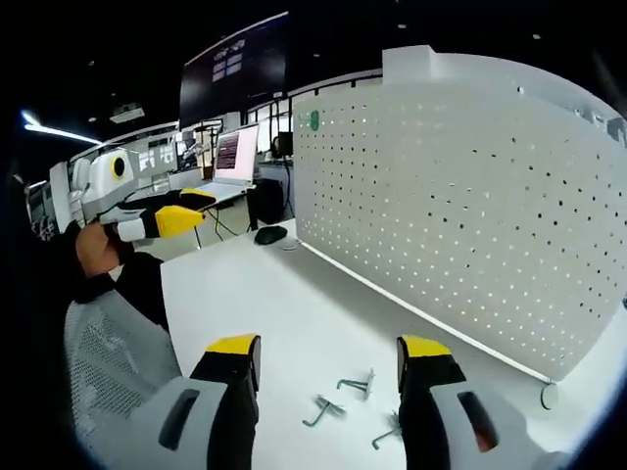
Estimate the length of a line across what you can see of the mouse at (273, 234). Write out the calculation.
Real size ≈ 9.1 cm
Opposite edges: (255, 237), (286, 232)
Size in the image = √((286 − 255)² + (237 − 232)²) = 31 px
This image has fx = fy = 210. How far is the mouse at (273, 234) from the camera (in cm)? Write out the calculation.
Depth = focal length × real size / size in the image = 210 × 9.1 / 31 = 61.6 cm
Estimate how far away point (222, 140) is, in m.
0.790
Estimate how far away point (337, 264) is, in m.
0.468
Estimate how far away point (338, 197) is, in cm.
39.8
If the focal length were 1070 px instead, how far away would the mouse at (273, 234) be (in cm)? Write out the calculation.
Depth = focal length × real size / size in the image = 1070 × 9.1 / 31 = 314.1 cm
